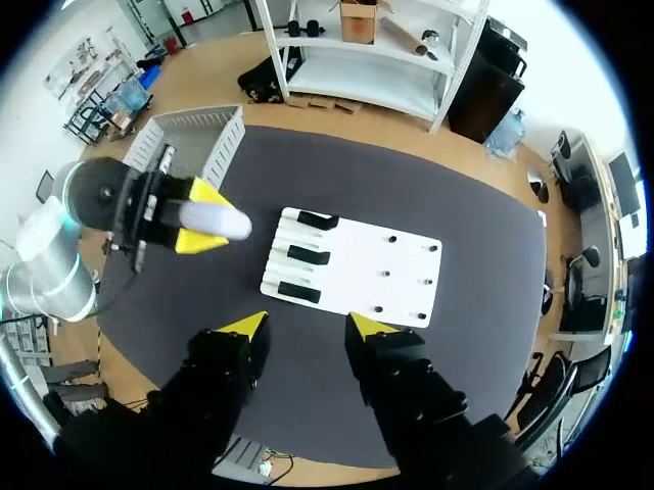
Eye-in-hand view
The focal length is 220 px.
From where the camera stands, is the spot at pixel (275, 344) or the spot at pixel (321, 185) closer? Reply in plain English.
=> I'd say the spot at pixel (275, 344).
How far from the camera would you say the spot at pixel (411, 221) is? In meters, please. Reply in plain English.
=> Maybe 0.367m.
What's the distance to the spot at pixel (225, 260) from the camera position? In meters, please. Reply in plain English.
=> It's about 0.375m away.
